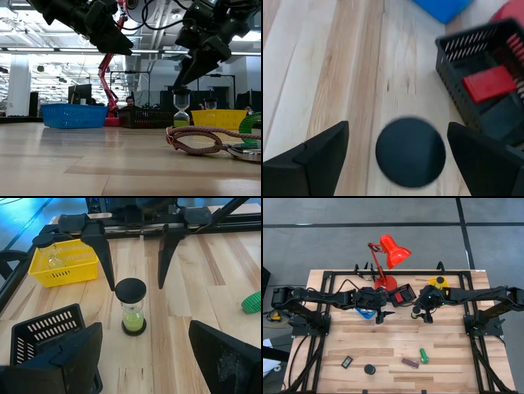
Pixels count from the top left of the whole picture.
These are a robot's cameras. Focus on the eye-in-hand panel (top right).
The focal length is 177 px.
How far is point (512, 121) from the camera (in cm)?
20.9
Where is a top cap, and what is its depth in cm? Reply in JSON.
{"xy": [410, 151], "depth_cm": 11.1}
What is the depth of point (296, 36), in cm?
25.9
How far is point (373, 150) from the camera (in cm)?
20.9
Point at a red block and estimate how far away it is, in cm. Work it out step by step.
Location: (491, 81)
Edges: (484, 70), (493, 96)
Apparent span = √((493 - 484)² + (96 - 70)²) = 28 px
Real span ≈ 3.6 cm
Distance = focal length × real span / apparent span = 177 × 3.6 / 28 = 22.8 cm
